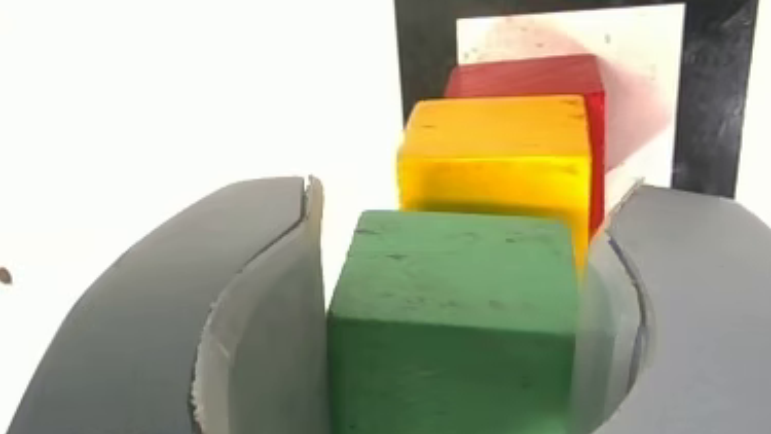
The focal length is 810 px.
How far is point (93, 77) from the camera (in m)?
0.27
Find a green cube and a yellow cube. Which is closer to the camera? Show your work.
Green cube: at (492, 375), depth ≈ 11.7 cm
Yellow cube: at (496, 153), depth ≈ 16.8 cm
Compare the depths: 11.7 < 16.8
Answer: green cube
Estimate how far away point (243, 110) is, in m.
0.26
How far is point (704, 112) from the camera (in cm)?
22.9
